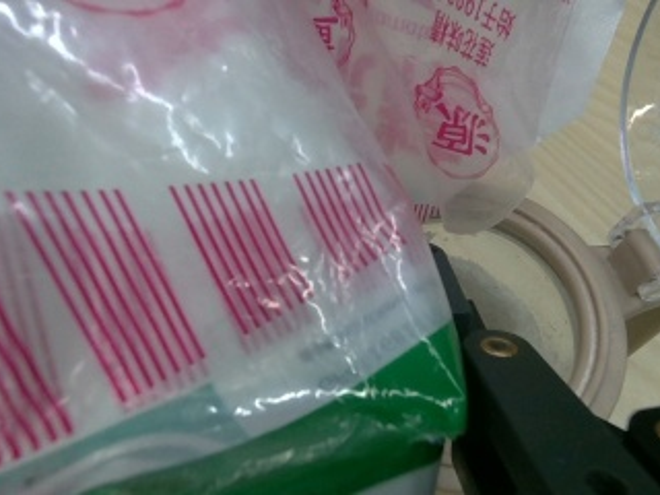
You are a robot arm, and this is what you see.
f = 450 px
So is point (652, 285) further from the camera than 19 cm, would you say? True or false?
false
Camera-to-point (510, 415) range (centimeters)?
Somewhere near 5.7 cm.
What's the depth of point (543, 143) in this frame (centimeters)?
Close to 24.4 cm.
Estimate depth: point (584, 199). I need it in centimeters.
About 22.2 cm from the camera.
What's the z-distance of point (648, 69) from the camera (centimeters)?
9.3 cm, roughly.
